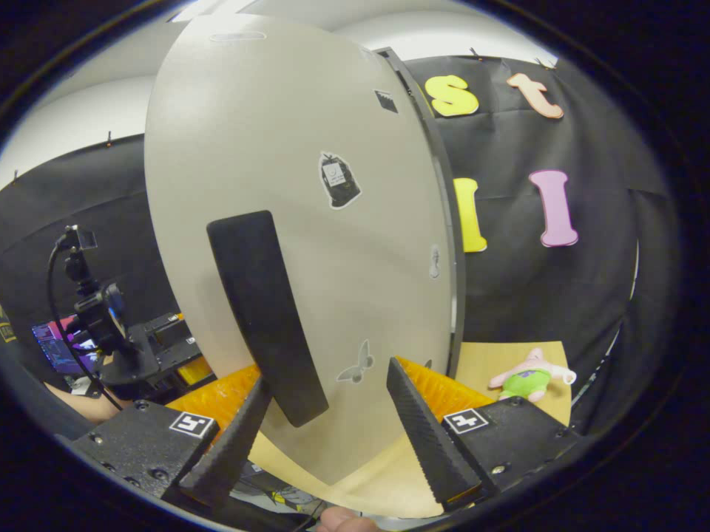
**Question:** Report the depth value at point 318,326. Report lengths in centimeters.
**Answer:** 15.7 centimeters

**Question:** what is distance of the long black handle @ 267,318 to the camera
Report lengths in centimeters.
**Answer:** 10.6 centimeters

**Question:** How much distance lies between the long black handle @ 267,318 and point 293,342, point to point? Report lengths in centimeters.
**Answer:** 2.5 centimeters

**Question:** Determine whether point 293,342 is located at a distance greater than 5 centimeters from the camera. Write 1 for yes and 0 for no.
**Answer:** 1

